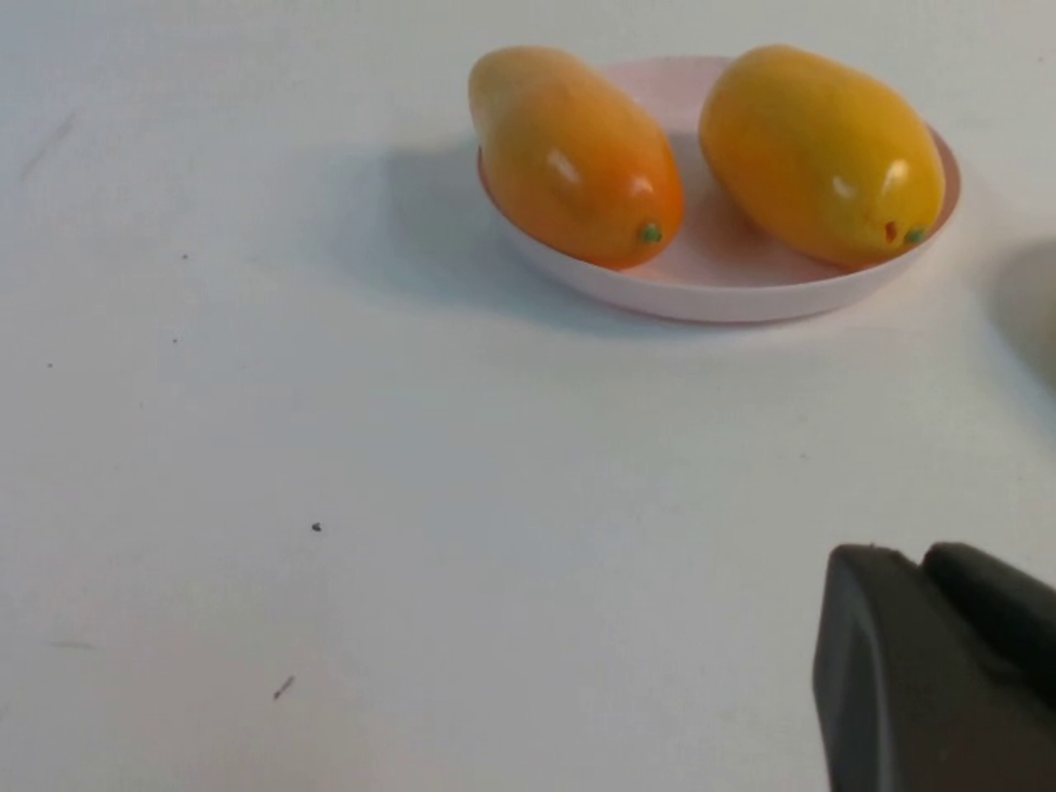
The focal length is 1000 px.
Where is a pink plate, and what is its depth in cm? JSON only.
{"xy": [720, 273], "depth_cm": 36.9}
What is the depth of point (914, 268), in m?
0.37
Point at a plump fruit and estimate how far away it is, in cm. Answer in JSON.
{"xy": [578, 164], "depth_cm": 33.0}
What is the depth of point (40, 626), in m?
0.26
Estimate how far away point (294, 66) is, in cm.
51.4
